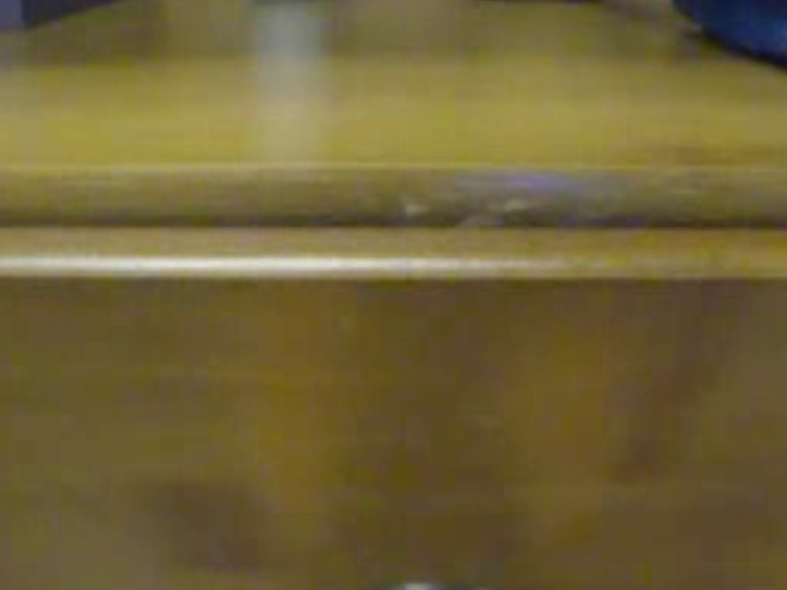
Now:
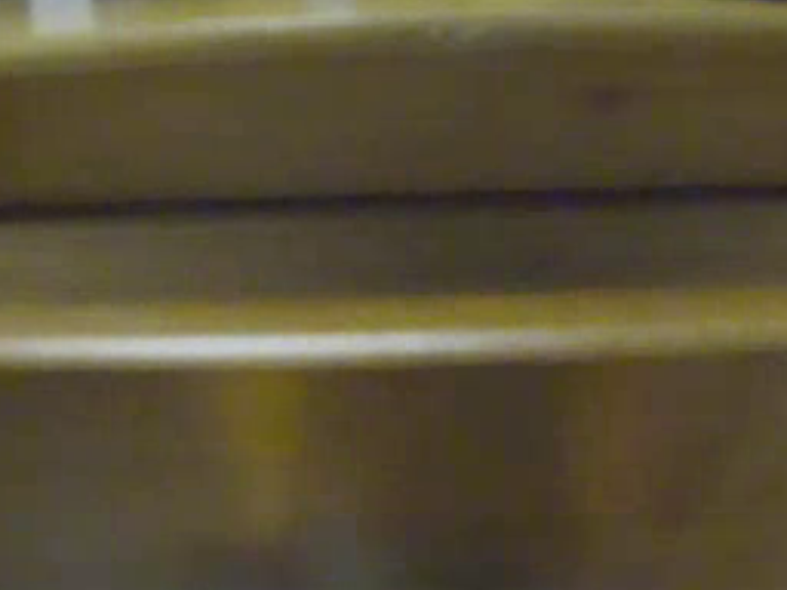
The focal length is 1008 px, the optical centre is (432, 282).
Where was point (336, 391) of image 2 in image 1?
moved
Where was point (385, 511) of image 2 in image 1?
moved
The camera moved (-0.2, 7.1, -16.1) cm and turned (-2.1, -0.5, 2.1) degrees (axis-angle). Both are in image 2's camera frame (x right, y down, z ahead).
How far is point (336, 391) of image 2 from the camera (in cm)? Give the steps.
In image 1: it moved, so can't triangulate
Depth ≈ 14.2 cm
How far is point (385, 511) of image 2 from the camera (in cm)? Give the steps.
In image 1: it moved, so can't triangulate
Depth ≈ 15.2 cm
